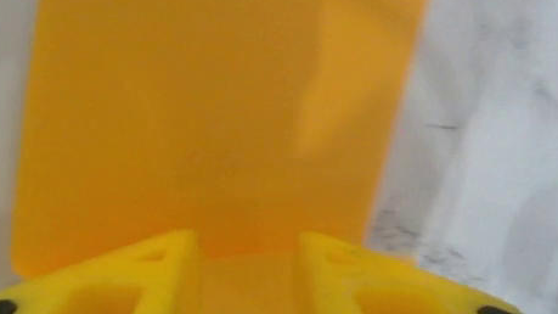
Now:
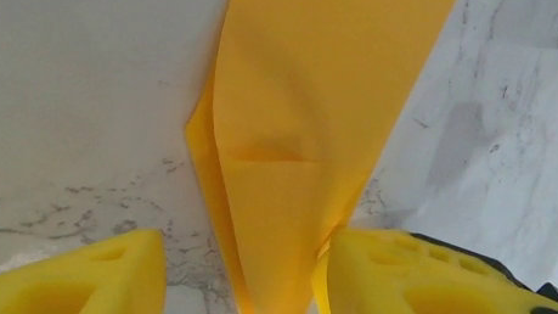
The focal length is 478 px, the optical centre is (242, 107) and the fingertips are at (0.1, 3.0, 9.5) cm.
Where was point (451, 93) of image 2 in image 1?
[485, 76]
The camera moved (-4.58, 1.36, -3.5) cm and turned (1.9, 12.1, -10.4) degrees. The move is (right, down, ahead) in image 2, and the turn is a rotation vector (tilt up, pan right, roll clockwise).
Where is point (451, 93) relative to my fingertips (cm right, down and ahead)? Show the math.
Same point in image 1: (485, 76)
Lens distortion: small
Corrected for the turn = (485, 76) rotated by (-1.9, -12.1, 10.4) degrees = (369, 126)
Shift in x = 369 - 451 = -82 px
Pixels from centre = 369 - 242 = 127 px
Depth = (focal length * move right - pixels from centre * move ahead) / shift = (478 * (-4.58) - 127 * (-3.5)) / (-82) = (-2189.24 - (-444.5)) / (-82) = -1744.74 / (-82) = 21.3 cm
Right of the camera = (x - centre x) * depth / focal length = (451 - 242) * 21.3 / 478 = 9.3 cm
Down from the camera = (y - centre y) * depth / focal length = (93 - 107) * 21.3 / 478 = -0.6 cm
Offset = (right, down, depth) - fingertips = (9.3, -0.6, 21.3) - (0.1, 3.0, 9.5) = (9.2, -3.6, 11.8) cm
Between the fingers? no
